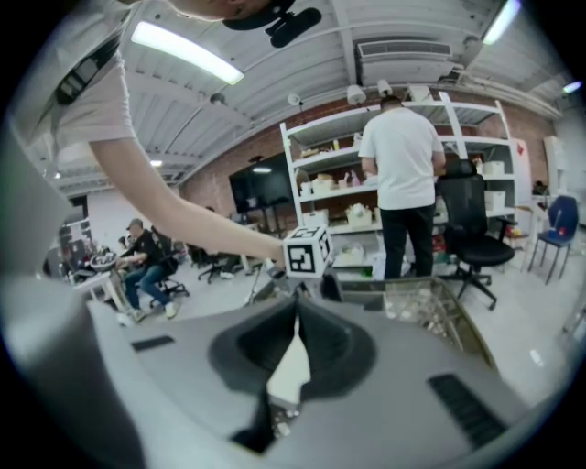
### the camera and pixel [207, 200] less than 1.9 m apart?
no

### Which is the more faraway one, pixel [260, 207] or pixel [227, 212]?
pixel [227, 212]

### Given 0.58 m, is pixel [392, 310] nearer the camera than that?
yes

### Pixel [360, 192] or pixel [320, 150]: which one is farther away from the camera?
pixel [360, 192]

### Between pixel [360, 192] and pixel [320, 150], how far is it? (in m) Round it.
0.8 m

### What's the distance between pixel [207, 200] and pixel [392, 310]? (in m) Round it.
4.3 m

